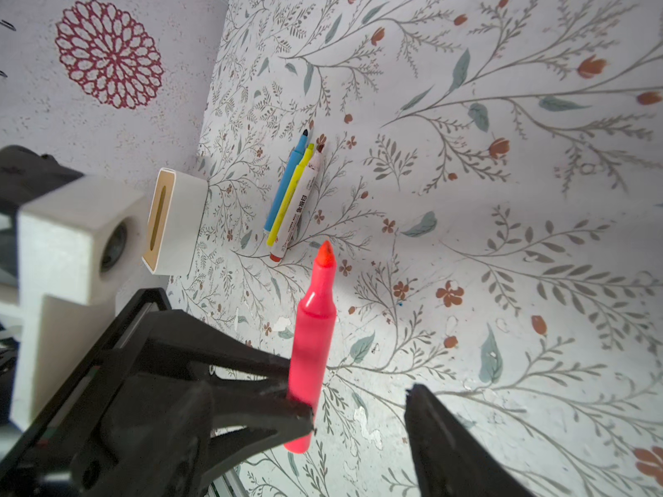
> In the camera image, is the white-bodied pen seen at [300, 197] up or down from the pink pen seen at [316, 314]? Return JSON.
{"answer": "up"}
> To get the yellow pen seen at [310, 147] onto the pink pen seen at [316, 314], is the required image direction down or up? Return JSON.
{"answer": "down"}
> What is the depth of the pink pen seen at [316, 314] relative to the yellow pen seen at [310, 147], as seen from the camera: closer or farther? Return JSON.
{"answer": "closer"}
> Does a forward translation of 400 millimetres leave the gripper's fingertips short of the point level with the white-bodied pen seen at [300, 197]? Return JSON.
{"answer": false}
